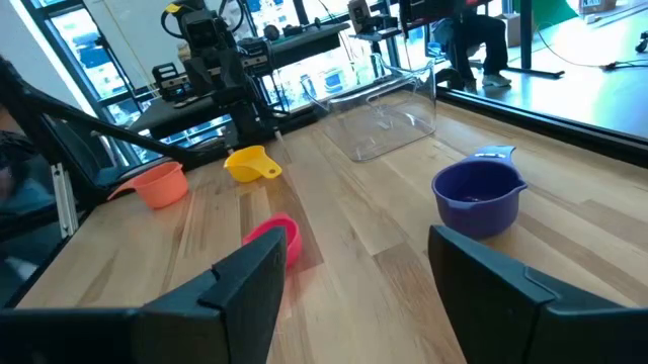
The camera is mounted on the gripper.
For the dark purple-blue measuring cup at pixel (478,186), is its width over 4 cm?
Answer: Yes
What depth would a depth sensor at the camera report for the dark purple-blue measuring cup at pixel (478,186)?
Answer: The camera is 33.4 cm from the dark purple-blue measuring cup at pixel (478,186).
